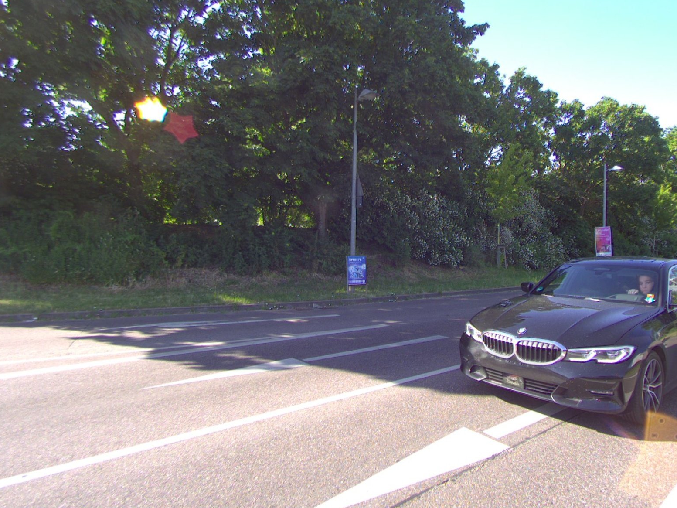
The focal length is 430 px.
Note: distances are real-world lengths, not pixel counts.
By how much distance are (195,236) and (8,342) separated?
8085 mm

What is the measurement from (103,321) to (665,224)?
41.0 meters

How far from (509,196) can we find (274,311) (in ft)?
49.6

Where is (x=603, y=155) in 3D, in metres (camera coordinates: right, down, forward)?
(17.45, -6.27, 27.52)

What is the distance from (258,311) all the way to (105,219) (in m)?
7.07

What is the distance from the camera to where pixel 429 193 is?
77.3 feet

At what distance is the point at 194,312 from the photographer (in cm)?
1045

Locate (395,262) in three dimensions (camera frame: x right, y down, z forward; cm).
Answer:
(247, 35, 1857)

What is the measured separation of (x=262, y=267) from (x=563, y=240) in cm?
2055

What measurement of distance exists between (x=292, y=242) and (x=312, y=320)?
8020 millimetres

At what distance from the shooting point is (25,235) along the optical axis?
12488mm

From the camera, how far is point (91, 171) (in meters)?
16.0

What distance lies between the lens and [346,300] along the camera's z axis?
12469mm

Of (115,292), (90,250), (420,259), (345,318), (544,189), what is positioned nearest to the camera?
(345,318)

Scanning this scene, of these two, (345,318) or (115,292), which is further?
(115,292)

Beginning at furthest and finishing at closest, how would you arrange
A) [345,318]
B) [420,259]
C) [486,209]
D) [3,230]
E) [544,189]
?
1. [544,189]
2. [486,209]
3. [420,259]
4. [3,230]
5. [345,318]

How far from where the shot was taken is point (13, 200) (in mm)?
13608

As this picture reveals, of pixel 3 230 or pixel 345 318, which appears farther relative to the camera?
pixel 3 230

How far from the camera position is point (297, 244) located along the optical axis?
17.1 metres

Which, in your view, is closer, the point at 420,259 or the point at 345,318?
the point at 345,318

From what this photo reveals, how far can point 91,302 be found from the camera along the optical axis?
33.6 ft

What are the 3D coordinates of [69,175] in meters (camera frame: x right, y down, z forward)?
(-9.22, -2.58, 15.36)

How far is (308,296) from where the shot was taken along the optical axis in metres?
12.3
